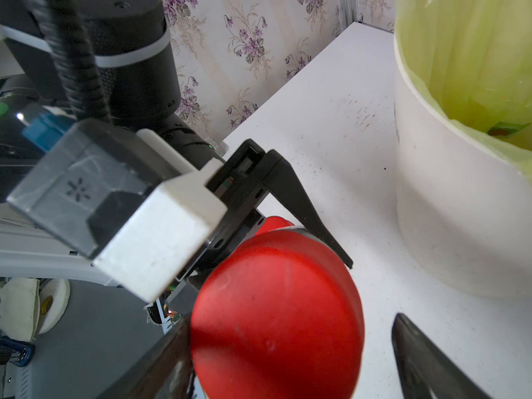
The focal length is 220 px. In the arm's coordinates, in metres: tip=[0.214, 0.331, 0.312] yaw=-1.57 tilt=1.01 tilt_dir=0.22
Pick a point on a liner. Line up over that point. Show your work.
Liner: pixel (490, 68)
Spot straight below the gripper: (295, 326)
Error right in the picture ≈ 0.192 m
Error up in the picture ≈ 0.242 m
Picture right, in the arm's axes = (cos(yaw), sin(yaw)) = (cos(-1.57), sin(-1.57)) = (0.001, -1.000)
Picture up, in the arm's axes = (-sin(yaw), cos(yaw)) = (1.000, 0.001)
Move = error right × picture right + error up × picture up = 0.192 × (0.001, -1.000) + 0.242 × (1.000, 0.001) = (0.242, -0.192) m
Target = tip + move = (0.214, 0.331) + (0.242, -0.192) = (0.456, 0.139) m
Length of the move = √(0.242² + (-0.192)²) = 0.309 m
Already lined up (within 0.02 m)? 0.309 ≥ 0.02, so no
